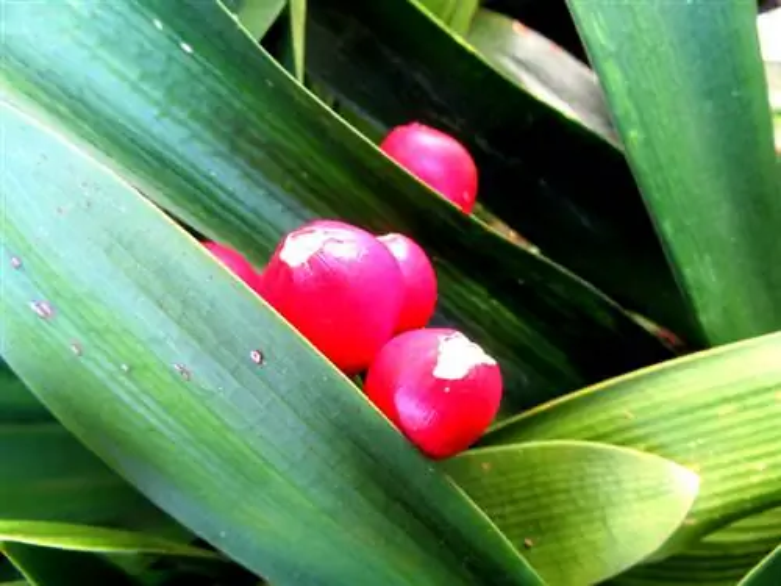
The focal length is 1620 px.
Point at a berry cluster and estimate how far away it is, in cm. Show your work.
Location: (386, 305)
Edge pixels: (383, 142), (445, 455)
Span in the image = sqrt((445 - 383)^2 + (455 - 142)^2) = 319 px
Actual span ≈ 5.1 cm
Depth = focal length * actual span / span in the image = 1620 * 5.1 / 319 = 25.9 cm
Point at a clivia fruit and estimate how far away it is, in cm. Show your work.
Location: (336, 291)
Edge pixels: (289, 233), (380, 347)
Span in the image = sqrt((380 - 289)^2 + (347 - 233)^2) = 146 px
Actual span ≈ 2.3 cm
Depth = focal length * actual span / span in the image = 1620 * 2.3 / 146 = 25.5 cm
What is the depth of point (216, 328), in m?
0.25
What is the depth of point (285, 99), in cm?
29.1
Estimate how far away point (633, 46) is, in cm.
30.9
